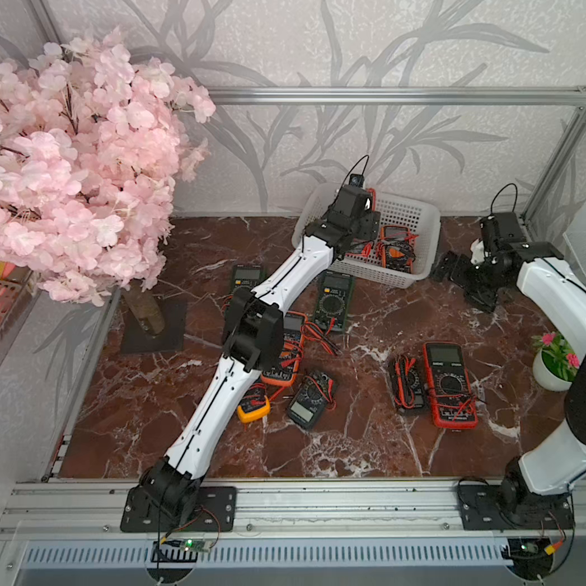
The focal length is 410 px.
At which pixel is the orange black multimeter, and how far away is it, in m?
(395, 249), 1.078 m
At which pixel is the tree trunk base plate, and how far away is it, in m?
(170, 338), 0.965 m
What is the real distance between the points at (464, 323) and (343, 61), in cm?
68.0
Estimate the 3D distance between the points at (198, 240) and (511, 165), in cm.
90.5
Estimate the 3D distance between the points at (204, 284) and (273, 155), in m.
0.393
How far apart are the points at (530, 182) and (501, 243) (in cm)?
59.9
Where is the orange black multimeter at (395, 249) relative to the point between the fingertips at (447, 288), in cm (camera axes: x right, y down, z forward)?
-7.9, -8.6, 17.2
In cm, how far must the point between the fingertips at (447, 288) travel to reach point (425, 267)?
9.7
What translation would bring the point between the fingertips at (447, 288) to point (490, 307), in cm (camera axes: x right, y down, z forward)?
6.2, 3.2, -7.5
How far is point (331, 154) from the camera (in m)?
1.117
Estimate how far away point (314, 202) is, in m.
1.143
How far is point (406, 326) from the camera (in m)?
1.002
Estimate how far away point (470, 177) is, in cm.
118.5
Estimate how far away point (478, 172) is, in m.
1.167
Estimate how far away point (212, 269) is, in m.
1.108
